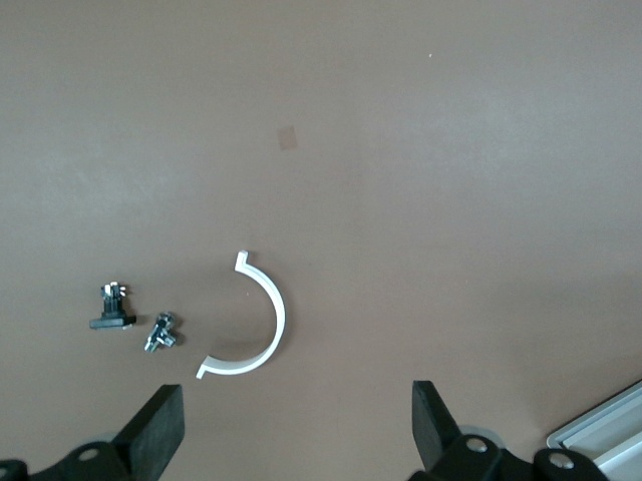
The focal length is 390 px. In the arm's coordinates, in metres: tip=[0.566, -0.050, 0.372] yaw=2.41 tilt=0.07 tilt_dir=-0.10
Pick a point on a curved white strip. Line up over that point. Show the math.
Curved white strip: at (217, 366)
Where the gripper would land: (333, 253)
Error right in the image: about -0.167 m
Error up in the image: about -0.158 m
Image right, in the arm's axes = (cos(yaw), sin(yaw)) = (cos(2.41), sin(2.41)) = (-0.744, 0.668)
Image up, in the arm's axes = (-sin(yaw), cos(yaw)) = (-0.668, -0.744)
Move = error right * image right + error up * image up = -0.167 * (-0.744, 0.668) + (-0.158) * (-0.668, -0.744) = (0.230, 0.006) m
Goal = tip + move = (0.566, -0.050) + (0.230, 0.006) = (0.796, -0.044) m
Distance to move = sqrt(0.230^2 + 0.006^2) = 0.230 m
Already lined up (within 0.02 m)? 0.230 >= 0.02, so no
